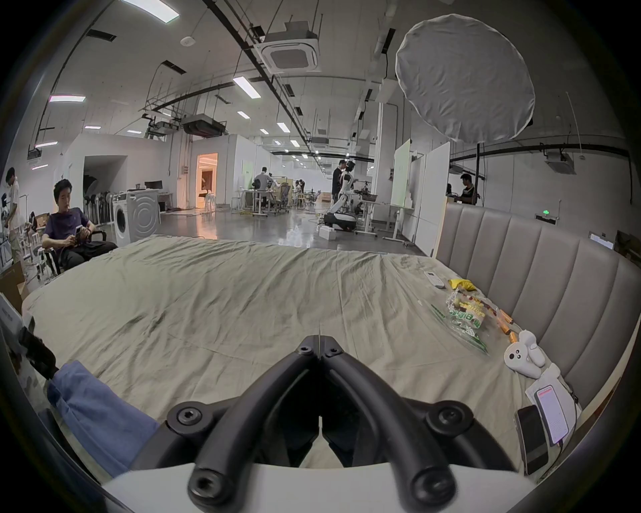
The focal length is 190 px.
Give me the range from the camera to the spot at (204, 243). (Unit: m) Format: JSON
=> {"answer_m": 0.95}
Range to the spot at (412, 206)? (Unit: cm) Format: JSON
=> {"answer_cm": 346}
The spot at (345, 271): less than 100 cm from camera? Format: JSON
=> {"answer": true}
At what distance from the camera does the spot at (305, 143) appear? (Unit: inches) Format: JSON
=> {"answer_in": 262}
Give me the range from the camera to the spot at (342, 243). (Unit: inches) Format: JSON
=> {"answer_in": 123}
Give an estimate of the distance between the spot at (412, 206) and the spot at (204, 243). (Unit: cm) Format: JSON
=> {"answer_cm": 366}
